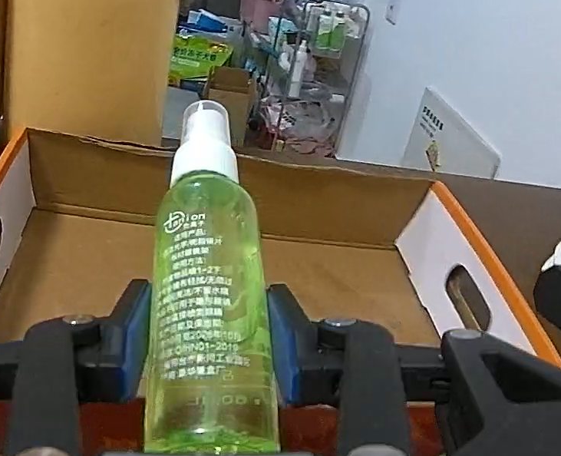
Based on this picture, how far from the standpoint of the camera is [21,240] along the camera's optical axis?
38.2cm

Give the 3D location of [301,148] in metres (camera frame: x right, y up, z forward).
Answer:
(0.085, 0.307, 2.223)

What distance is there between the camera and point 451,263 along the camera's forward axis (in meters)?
0.409

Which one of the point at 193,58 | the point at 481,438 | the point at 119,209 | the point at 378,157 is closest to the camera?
the point at 481,438

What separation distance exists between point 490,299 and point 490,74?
3.445ft

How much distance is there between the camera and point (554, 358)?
0.292 metres

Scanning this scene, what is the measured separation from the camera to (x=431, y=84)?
1.537m

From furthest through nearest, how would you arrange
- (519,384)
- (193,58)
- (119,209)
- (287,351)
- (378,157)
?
(193,58) → (378,157) → (119,209) → (287,351) → (519,384)

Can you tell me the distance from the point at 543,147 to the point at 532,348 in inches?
34.88

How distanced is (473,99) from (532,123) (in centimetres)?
24.7

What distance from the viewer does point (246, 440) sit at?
0.381ft

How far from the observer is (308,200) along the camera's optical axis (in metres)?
0.449

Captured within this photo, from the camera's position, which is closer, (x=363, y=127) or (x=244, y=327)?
(x=244, y=327)

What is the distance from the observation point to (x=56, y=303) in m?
0.344

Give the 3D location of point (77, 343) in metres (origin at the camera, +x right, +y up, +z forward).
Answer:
(-0.037, -0.022, 0.100)

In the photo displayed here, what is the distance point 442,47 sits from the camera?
1483 mm

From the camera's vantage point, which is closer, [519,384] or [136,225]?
[519,384]

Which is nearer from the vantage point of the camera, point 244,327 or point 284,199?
point 244,327

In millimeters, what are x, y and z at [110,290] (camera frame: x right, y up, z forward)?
(-112, -43, 368)

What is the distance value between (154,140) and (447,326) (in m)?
0.280

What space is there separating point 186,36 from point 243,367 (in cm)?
273.6

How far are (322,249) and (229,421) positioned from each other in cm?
35.1

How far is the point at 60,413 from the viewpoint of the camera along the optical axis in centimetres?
7.2
